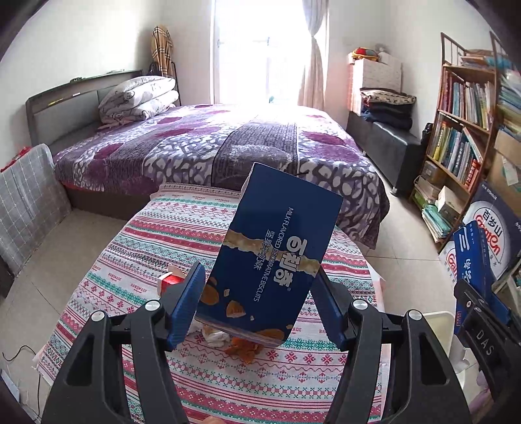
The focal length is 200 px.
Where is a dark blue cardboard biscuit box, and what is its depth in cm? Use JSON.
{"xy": [277, 258], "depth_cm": 10.3}
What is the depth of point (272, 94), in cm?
227.2
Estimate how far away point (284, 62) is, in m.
1.953
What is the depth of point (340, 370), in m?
0.217
